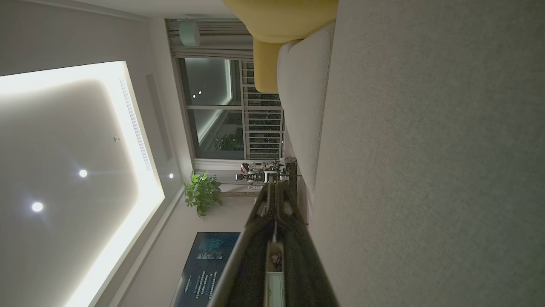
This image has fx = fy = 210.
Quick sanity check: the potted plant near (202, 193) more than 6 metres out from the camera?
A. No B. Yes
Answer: A.
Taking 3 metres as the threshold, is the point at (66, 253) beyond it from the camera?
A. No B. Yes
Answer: A.
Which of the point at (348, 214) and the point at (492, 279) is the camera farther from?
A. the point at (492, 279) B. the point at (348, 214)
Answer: B.
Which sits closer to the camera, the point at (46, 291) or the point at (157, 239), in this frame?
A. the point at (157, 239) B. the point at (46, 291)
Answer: B.
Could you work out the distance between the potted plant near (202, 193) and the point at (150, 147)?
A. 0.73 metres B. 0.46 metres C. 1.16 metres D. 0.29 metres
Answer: C.
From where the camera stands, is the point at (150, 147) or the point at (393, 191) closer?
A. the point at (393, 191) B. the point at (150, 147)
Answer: A.
